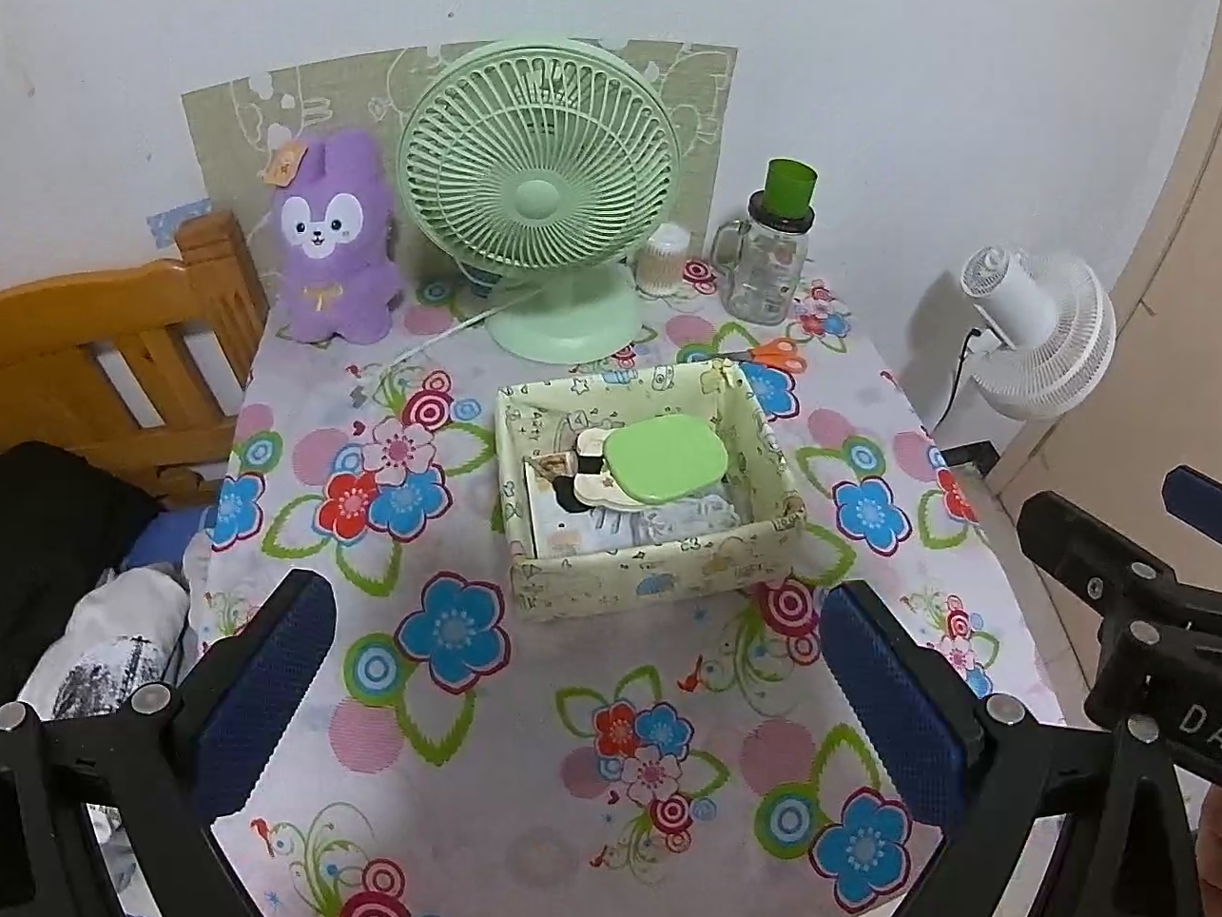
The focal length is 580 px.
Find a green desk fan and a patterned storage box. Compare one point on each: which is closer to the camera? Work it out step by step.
Green desk fan: pixel (538, 158), depth ≈ 38.1 cm
Patterned storage box: pixel (544, 416), depth ≈ 45.6 cm
Depths: 38.1 < 45.6
Closer: green desk fan
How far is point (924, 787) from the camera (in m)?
0.06
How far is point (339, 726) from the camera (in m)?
0.35
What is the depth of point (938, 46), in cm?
53.2
